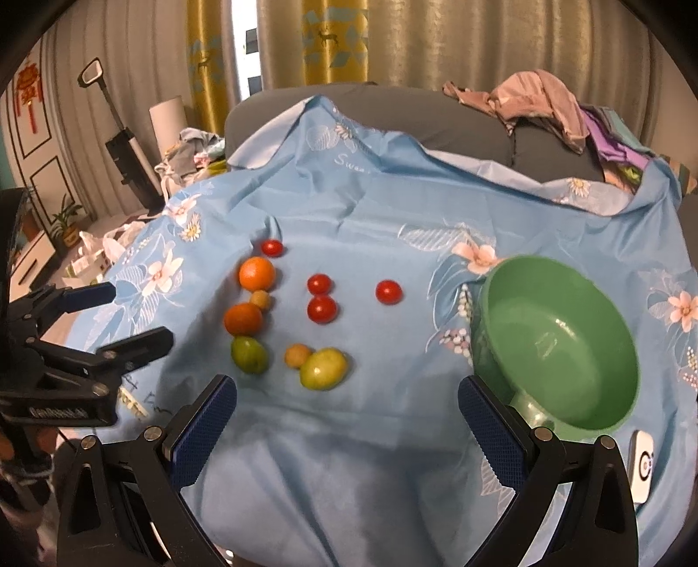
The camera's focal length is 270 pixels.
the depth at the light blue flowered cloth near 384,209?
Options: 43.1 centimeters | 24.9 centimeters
43.1 centimeters

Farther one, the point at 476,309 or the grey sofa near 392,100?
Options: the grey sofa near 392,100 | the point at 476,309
the grey sofa near 392,100

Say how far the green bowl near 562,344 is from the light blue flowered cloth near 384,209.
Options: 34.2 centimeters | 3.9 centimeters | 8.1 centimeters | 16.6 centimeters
34.2 centimeters

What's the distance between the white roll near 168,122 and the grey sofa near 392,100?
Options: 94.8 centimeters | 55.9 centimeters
94.8 centimeters

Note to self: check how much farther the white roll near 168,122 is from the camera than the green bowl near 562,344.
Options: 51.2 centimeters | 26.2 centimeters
51.2 centimeters

